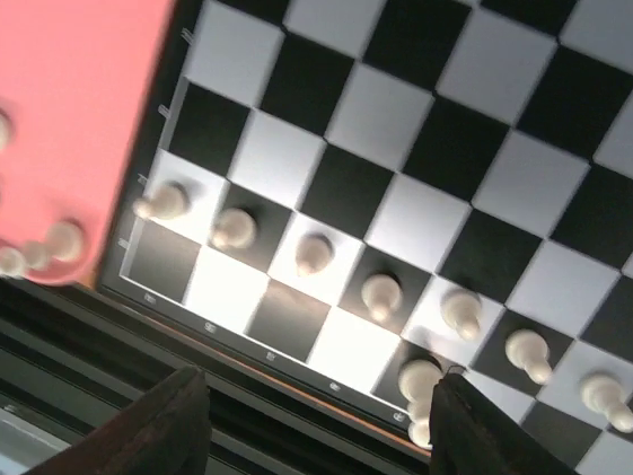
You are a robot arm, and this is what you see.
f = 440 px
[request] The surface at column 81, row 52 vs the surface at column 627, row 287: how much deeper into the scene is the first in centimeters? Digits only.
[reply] 3.0
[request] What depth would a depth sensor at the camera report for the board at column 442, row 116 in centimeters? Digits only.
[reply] 16.8
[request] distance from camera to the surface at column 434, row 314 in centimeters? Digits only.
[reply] 18.6
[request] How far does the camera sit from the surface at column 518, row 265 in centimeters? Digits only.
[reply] 17.5
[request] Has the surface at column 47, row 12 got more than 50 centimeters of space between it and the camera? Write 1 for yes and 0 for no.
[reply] 0
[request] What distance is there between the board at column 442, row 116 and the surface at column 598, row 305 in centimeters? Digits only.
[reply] 9.7
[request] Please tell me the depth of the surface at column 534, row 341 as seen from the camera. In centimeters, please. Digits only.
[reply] 17.5
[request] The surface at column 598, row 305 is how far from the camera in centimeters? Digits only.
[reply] 17.4
